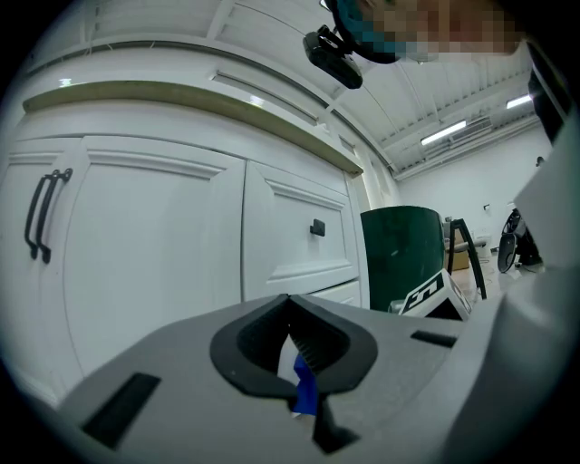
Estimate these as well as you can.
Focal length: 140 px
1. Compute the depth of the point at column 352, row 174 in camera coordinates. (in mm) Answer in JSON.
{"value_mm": 415}
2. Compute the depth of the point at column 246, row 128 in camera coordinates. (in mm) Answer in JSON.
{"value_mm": 226}
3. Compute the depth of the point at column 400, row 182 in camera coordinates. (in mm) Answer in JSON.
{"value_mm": 3417}
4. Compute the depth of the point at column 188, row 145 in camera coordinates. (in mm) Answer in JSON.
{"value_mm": 162}
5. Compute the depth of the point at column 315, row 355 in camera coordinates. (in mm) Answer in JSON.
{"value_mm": 72}
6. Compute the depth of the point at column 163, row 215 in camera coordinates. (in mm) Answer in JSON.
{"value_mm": 137}
